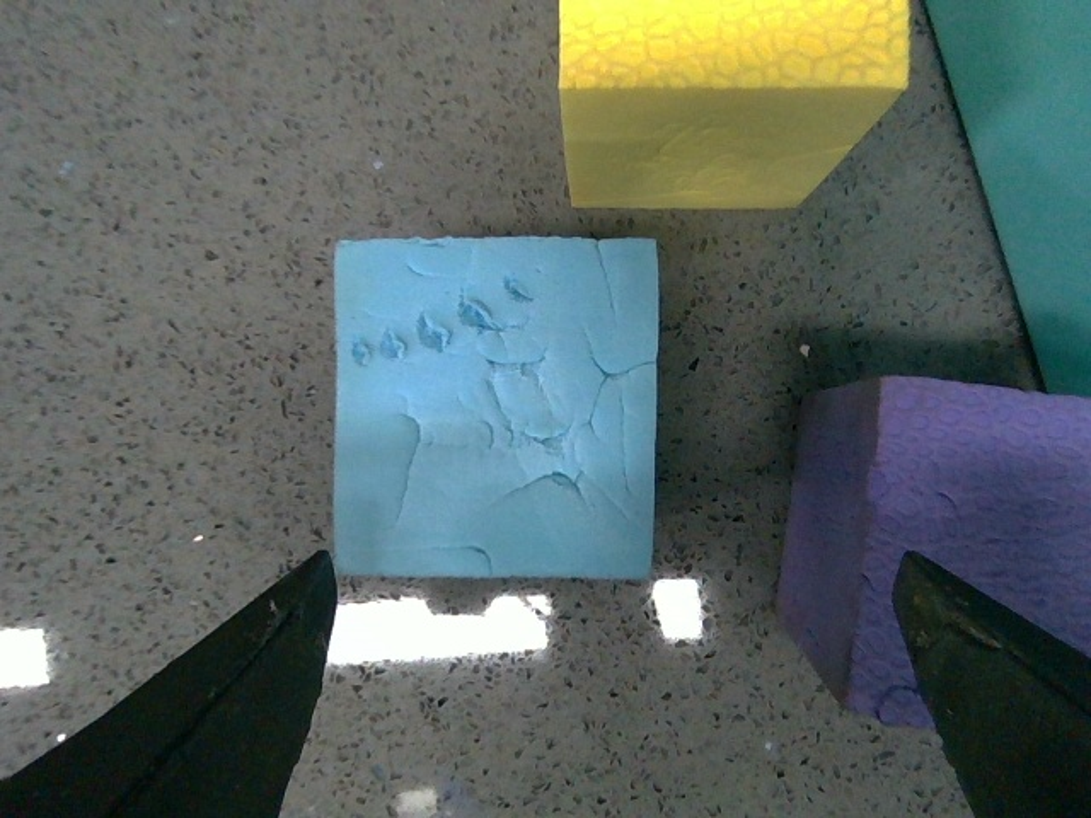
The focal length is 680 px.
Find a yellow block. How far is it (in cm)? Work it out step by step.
Location: (703, 103)
Endpoints: (561, 103), (892, 103)
Size in pixels = 892 - 561 = 331 px
True size ~ 5.6 cm
Depth = focal length * true size / size in pixels = 680 * 5.6 / 331 = 11.5 cm
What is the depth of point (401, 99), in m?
0.174
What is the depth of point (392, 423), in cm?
11.6
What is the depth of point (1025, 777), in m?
0.076
